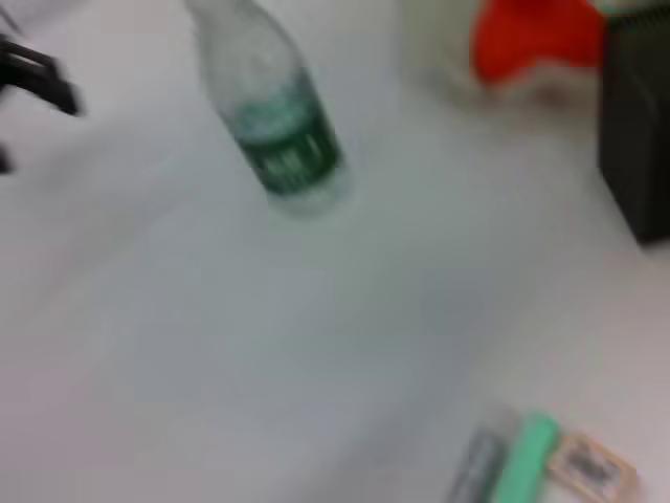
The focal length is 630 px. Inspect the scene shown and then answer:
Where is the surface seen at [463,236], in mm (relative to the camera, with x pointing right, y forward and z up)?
(77, 402, 11)

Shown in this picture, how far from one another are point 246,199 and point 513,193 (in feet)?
0.666

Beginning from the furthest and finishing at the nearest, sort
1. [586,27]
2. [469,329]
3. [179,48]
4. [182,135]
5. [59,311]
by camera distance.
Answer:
[179,48], [182,135], [59,311], [586,27], [469,329]

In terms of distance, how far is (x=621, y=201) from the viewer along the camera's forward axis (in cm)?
37.1

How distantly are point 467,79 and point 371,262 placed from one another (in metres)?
0.174

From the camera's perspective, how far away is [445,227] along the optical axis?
1.350 feet

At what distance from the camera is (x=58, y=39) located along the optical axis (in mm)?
813

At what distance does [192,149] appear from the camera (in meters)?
0.562

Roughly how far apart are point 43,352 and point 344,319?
22.5 cm

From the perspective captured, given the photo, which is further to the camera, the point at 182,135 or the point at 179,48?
the point at 179,48

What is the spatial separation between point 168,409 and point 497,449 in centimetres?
19.8

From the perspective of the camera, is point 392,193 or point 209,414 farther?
point 392,193

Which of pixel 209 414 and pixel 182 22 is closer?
pixel 209 414

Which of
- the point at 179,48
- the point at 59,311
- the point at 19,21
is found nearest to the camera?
the point at 59,311

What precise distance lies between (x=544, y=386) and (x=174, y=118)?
0.431 meters

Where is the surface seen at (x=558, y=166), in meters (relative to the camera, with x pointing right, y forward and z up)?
(0.141, 0.416, 0.057)

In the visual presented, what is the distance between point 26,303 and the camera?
495mm

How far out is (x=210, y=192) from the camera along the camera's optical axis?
1.688 ft

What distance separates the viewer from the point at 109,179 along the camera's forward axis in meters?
0.572

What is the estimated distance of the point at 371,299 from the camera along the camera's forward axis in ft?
1.289

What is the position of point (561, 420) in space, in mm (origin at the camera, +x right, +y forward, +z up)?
(107, 311, -82)

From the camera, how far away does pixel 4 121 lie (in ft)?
2.335

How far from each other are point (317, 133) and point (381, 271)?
9.6 centimetres
